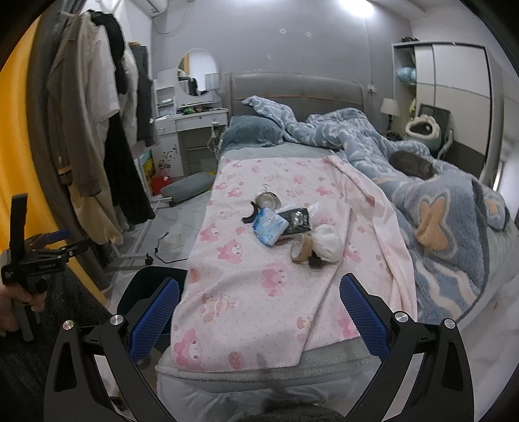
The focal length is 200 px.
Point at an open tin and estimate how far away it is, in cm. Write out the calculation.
Position in the image: (268, 200)
Endpoints: (255, 198), (281, 202)
Size in the image = sqrt((281 - 255)^2 + (202 - 198)^2) = 26 px
Real size ≈ 5.9 cm
Depth = focal length * real size / size in the image = 200 * 5.9 / 26 = 45.4 cm
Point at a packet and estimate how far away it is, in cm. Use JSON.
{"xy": [271, 227], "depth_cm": 38.3}
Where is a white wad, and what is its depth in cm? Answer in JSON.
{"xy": [328, 242], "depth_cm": 29.8}
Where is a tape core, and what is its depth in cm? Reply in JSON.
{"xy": [302, 252], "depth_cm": 31.7}
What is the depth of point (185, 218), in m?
1.32
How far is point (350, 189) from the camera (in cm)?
52.2
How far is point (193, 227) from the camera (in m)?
1.23
